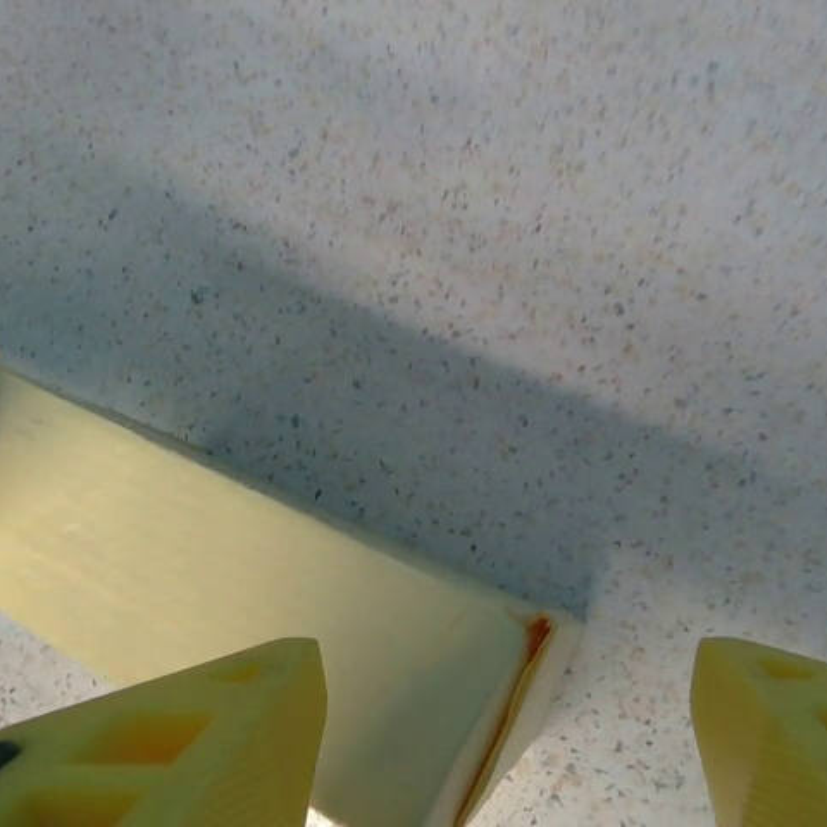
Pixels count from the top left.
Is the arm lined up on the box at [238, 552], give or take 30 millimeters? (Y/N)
N

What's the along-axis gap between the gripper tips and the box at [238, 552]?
Around 32 millimeters forward.

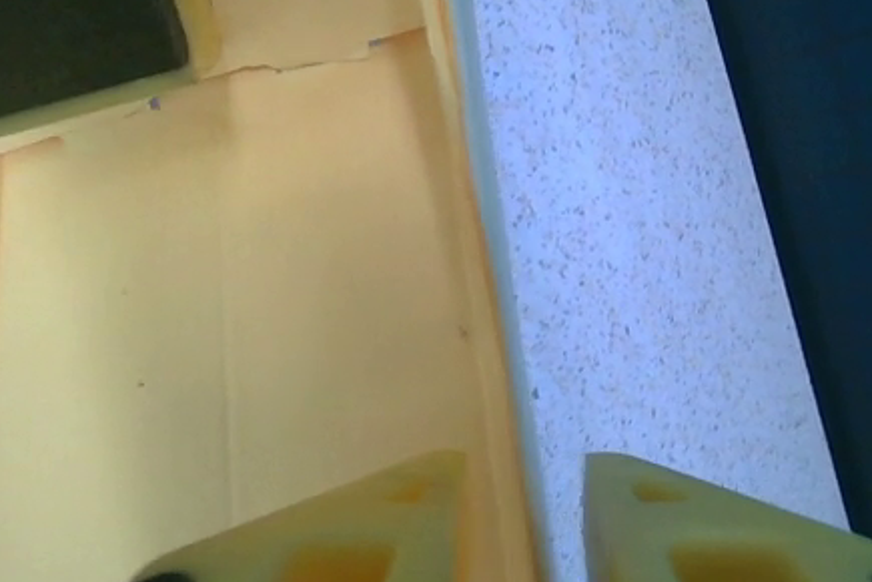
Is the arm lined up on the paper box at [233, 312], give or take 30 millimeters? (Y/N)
N

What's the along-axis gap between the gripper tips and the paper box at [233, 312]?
Around 42 millimeters forward.

